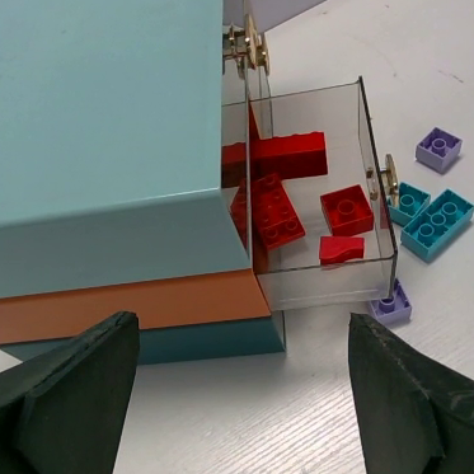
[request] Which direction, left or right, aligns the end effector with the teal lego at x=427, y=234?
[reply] right
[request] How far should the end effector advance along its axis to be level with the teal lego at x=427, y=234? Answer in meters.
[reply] 0.235 m
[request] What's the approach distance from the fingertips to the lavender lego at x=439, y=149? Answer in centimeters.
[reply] 32.1 cm
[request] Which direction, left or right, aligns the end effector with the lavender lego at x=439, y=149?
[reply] right
